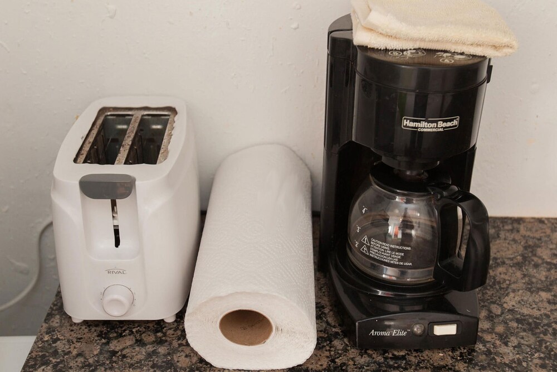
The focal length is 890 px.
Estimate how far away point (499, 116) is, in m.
1.013
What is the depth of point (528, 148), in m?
1.034
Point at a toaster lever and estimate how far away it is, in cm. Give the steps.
Pixel: (107, 186)
Opposite edges: (79, 186), (133, 186)
Size in the image = 133 - 79 = 54 px
True size: about 5.0 cm
Depth = focal length * true size / size in the image = 890 * 5.0 / 54 = 82.4 cm
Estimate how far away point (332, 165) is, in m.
0.884
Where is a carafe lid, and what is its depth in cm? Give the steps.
Pixel: (407, 179)
Opposite edges: (370, 176), (450, 182)
Size in the image = sqrt((450 - 370)^2 + (182 - 176)^2) = 80 px
True size: about 7.7 cm
Depth = focal length * true size / size in the image = 890 * 7.7 / 80 = 85.7 cm
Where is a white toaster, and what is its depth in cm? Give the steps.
Pixel: (126, 210)
Opposite edges: (119, 317), (134, 96)
Size in the image = sqrt((134 - 119)^2 + (317 - 96)^2) = 222 px
True size: about 21.5 cm
Depth = focal length * true size / size in the image = 890 * 21.5 / 222 = 86.2 cm
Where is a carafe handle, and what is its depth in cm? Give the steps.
Pixel: (474, 245)
Opposite edges: (460, 189), (468, 290)
Size in the image = sqrt((468 - 460)^2 + (290 - 189)^2) = 101 px
True size: about 9.2 cm
Depth = focal length * true size / size in the image = 890 * 9.2 / 101 = 81.1 cm
